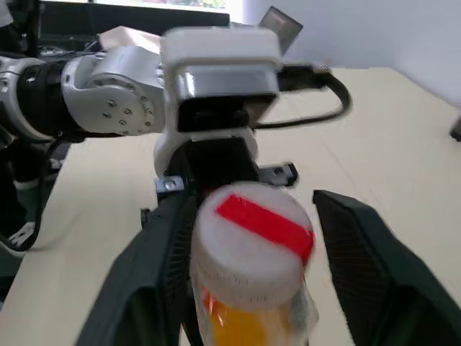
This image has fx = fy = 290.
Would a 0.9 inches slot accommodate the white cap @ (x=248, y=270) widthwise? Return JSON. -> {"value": false}
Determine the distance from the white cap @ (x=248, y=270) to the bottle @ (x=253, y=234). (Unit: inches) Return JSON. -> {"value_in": 0.4}
